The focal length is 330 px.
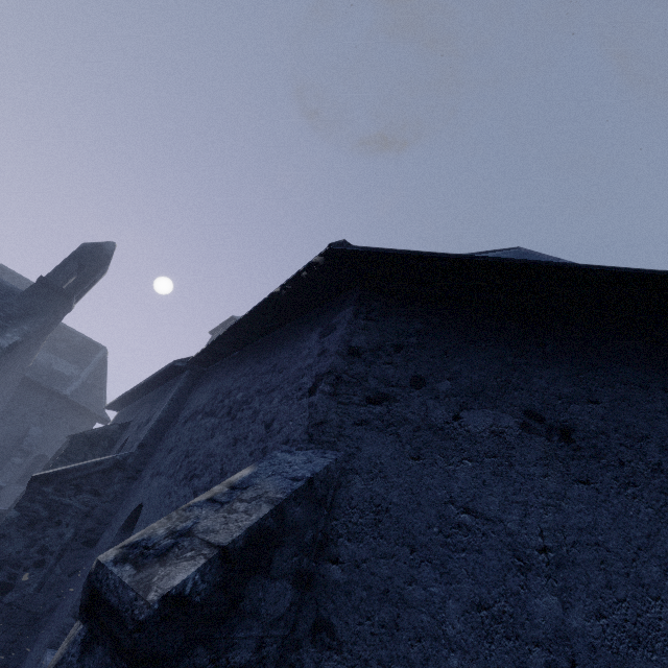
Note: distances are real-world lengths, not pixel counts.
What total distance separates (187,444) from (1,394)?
550 inches

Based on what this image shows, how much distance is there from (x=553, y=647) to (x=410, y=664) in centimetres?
88

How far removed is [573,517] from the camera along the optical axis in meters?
2.41

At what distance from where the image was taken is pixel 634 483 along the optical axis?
2.47 meters

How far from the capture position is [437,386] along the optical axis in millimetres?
3205

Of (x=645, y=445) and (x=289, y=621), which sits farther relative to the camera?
(x=645, y=445)

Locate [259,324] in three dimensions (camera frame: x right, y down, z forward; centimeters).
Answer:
(-128, -17, 572)

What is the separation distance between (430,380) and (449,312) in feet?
2.95

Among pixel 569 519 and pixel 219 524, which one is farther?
pixel 569 519

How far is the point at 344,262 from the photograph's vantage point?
3869 millimetres

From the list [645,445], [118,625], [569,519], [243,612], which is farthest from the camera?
[645,445]

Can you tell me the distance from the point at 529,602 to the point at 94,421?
27312 millimetres

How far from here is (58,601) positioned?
19.5 feet

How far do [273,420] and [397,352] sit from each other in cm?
159

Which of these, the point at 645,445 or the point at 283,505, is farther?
the point at 645,445

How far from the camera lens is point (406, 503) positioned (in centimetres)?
264

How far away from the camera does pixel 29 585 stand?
229 inches

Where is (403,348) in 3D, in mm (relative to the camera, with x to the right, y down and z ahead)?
(735, 149, 3537)

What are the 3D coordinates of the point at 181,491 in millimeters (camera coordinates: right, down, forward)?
(-2148, 2206, 4691)

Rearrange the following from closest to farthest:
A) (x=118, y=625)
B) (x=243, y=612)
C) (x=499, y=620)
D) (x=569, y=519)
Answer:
1. (x=118, y=625)
2. (x=243, y=612)
3. (x=499, y=620)
4. (x=569, y=519)

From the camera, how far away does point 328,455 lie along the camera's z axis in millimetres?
2852

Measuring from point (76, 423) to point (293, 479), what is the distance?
25.5 meters

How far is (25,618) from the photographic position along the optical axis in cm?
566
